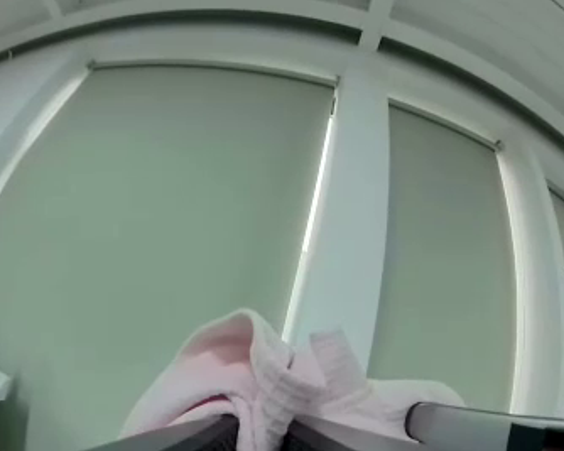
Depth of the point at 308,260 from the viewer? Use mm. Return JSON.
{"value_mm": 792}
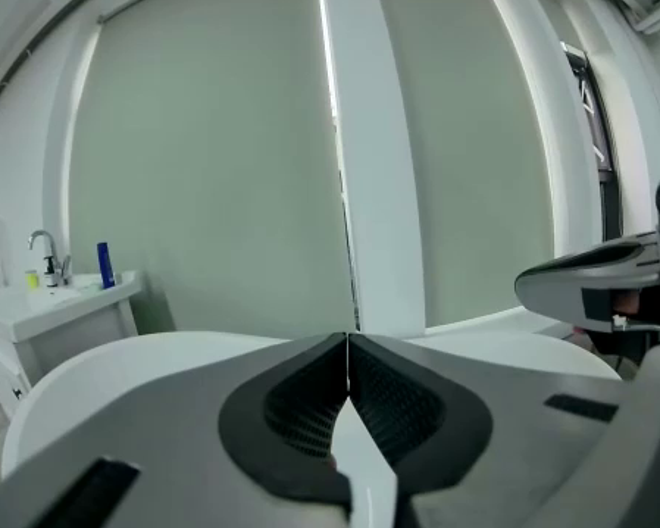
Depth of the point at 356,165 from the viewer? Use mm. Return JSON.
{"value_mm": 626}
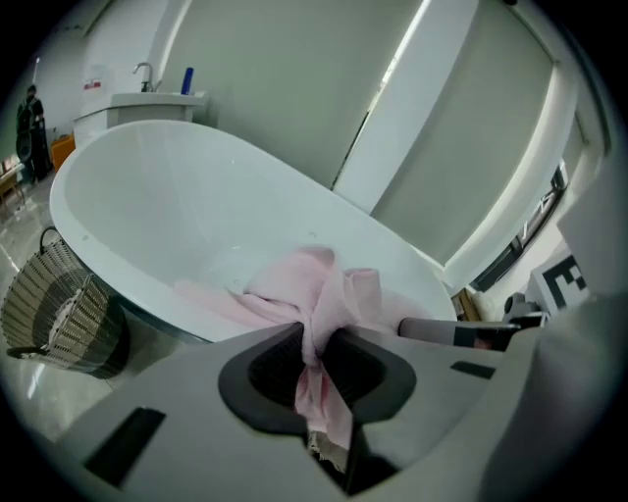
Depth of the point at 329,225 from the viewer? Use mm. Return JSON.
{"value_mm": 681}
